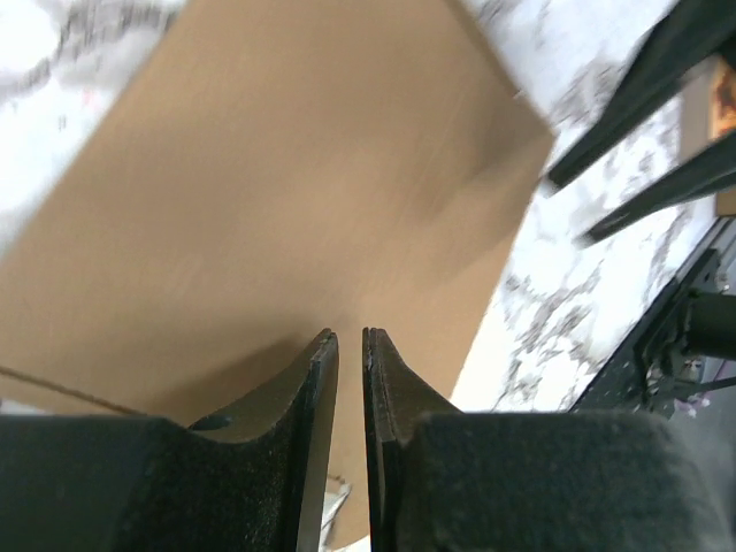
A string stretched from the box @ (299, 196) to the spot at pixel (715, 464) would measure 652 mm.
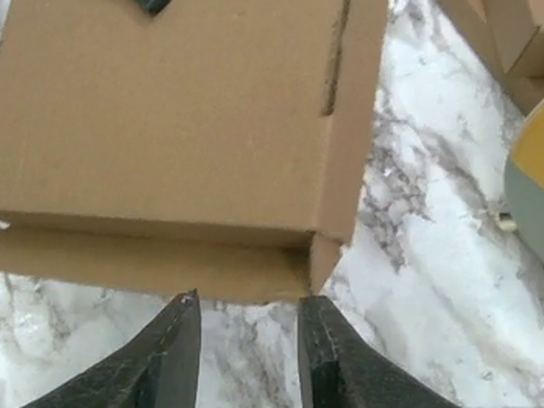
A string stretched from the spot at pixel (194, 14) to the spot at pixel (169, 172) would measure 68 mm.
